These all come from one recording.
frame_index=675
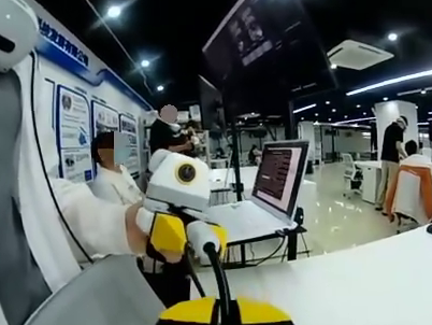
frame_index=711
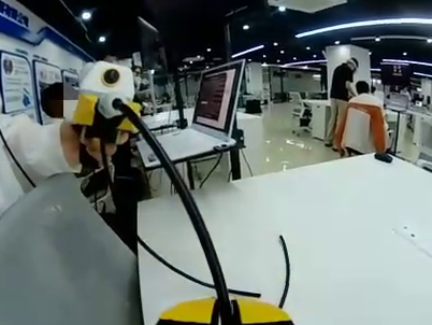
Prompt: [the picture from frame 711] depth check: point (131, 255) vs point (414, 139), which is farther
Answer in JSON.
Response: {"answer": "point (414, 139)"}

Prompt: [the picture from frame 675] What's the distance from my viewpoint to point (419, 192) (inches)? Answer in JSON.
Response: {"answer_in": 65.0}

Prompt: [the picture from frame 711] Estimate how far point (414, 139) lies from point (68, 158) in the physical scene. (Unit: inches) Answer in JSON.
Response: {"answer_in": 202.2}

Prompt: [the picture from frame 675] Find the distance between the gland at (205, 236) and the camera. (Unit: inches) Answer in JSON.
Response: {"answer_in": 5.9}

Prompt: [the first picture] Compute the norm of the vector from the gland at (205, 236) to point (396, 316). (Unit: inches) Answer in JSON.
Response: {"answer_in": 20.3}

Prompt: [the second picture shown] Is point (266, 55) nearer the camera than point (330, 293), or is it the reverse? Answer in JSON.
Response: {"answer": "point (330, 293)"}

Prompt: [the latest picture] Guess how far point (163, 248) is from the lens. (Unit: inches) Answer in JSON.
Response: {"answer_in": 18.0}

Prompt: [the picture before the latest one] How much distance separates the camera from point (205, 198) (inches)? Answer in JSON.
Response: {"answer_in": 10.9}

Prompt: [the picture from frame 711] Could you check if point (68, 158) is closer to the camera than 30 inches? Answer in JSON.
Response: {"answer": true}

